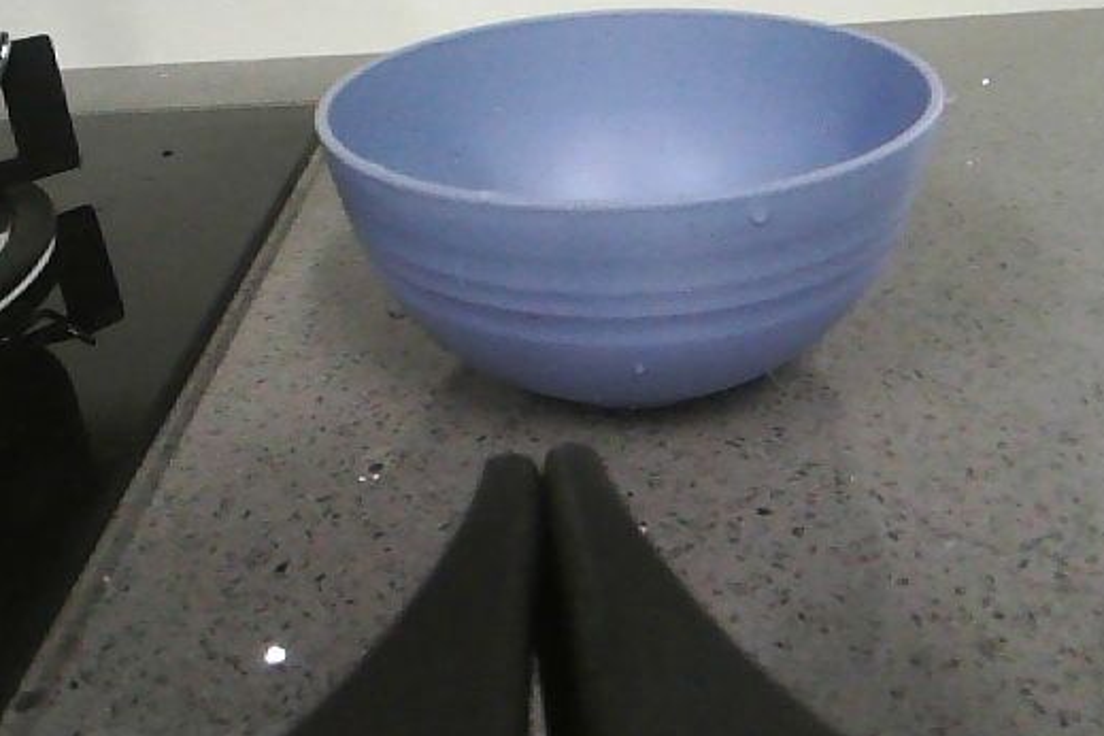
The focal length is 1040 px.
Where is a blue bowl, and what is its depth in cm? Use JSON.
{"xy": [628, 207], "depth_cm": 19.0}
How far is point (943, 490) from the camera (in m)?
0.227
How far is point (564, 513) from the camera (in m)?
0.096
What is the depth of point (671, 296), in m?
0.205
